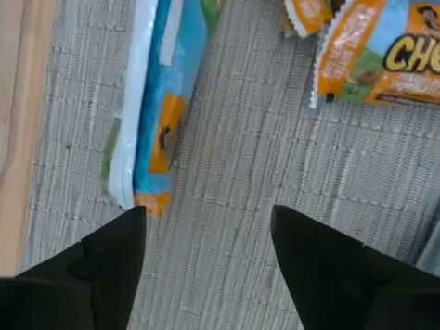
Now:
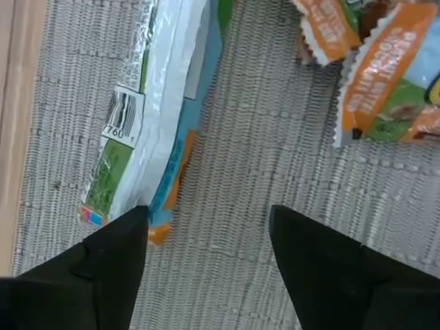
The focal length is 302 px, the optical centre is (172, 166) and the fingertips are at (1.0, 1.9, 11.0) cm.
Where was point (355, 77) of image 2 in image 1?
[328, 47]
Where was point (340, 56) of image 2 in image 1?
[316, 29]
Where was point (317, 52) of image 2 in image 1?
[298, 26]
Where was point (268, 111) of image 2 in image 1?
[256, 78]
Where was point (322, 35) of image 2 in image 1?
[303, 12]
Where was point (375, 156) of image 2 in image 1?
[345, 117]
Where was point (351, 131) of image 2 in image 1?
[325, 95]
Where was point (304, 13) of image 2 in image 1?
out of view
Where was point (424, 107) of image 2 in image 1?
[382, 71]
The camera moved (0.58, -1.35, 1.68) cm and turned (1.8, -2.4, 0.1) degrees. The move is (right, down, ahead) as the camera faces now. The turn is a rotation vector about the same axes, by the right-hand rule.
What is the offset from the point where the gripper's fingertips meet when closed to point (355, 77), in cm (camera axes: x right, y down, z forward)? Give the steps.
Match in image 1: (328, 47)
Lens distortion: small
Corrected for the turn = (328, 47) rotated by (-1.8, 2.4, -0.1) degrees = (342, 55)
Disparity in y = 55 − 77 = -22 px
Pixels from centre = 55 − 166 = -111 px
Depth = (focal length × move down − pixels from centre × move ahead) / disparity = (302 × (-1.35) − (-111) × 1.68) / (-22) = (-407.7 − (-186.48)) / (-22) = -221.22 / (-22) = 10.1 cm
Right of the camera = (x − centre x) × depth / focal length = (355 − 172) × 10.1 / 302 = 6.1 cm
Down from the camera = (y − centre y) × depth / focal length = (77 − 166) × 10.1 / 302 = -3.0 cm
From the fingertips = (right, down, depth) − fingertips = (6.1, -3.0, 10.1) − (1.0, 1.9, 11.0) = (5.1, -4.9, -0.9) cm
If I closed now, would that point be between the fingertips? no
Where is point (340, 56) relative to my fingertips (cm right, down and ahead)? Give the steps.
Match in image 1: (316, 29)
Lens distortion: small
Corrected for the turn = (316, 29) rotated by (-1.8, 2.4, -0.1) degrees = (329, 37)
Disparity in y = 37 − 56 = -19 px
Pixels from centre = 37 − 166 = -129 px
Depth = (focal length × move down − pixels from centre × move ahead) / disparity = (302 × (-1.35) − (-129) × 1.68) / (-19) = (-407.7 − (-216.72)) / (-19) = -190.98 / (-19) = 10.1 cm
Right of the camera = (x − centre x) × depth / focal length = (340 − 172) × 10.1 / 302 = 5.6 cm
Down from the camera = (y − centre y) × depth / focal length = (56 − 166) × 10.1 / 302 = -3.7 cm
From the fingertips = (right, down, depth) − fingertips = (5.6, -3.7, 10.1) − (1.0, 1.9, 11.0) = (4.6, -5.6, -0.9) cm
If I closed now, would that point be between the fingertips? no
